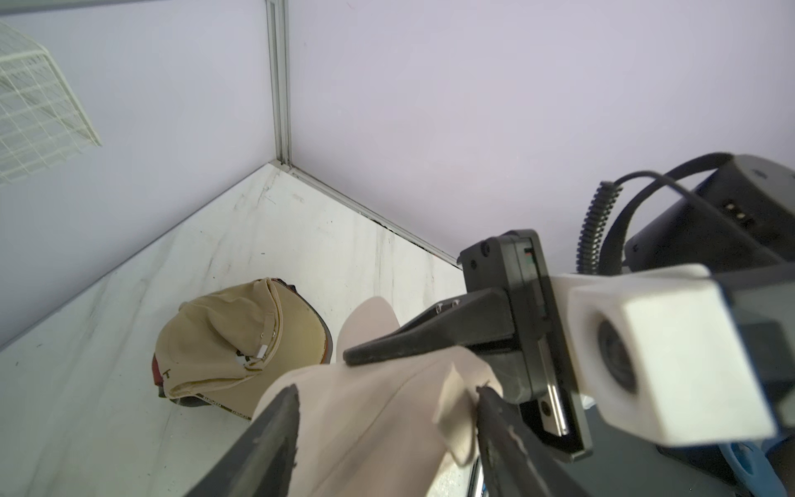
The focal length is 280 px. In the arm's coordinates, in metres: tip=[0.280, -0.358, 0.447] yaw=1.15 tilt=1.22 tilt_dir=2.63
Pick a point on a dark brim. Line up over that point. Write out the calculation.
Dark brim: pixel (294, 348)
Spot straight below the gripper: (320, 491)
Gap right in the picture ≈ -0.073 m
Gap up in the picture ≈ 0.162 m
Picture right, in the arm's axes = (cos(yaw), sin(yaw)) = (cos(1.15), sin(1.15)) = (0.408, 0.913)
Picture up, in the arm's axes = (-sin(yaw), cos(yaw)) = (-0.913, 0.408)
Move = gap right · picture right + gap up · picture up = -0.073 · (0.408, 0.913) + 0.162 · (-0.913, 0.408) = (-0.178, -0.001) m
New position = tip + move = (0.280, -0.358) + (-0.178, -0.001) = (0.102, -0.359) m
Distance to move = √((-0.178)² + (-0.001)²) = 0.178 m
Lined up to begin with (within 0.02 m)? 0.178 ≥ 0.02, so no
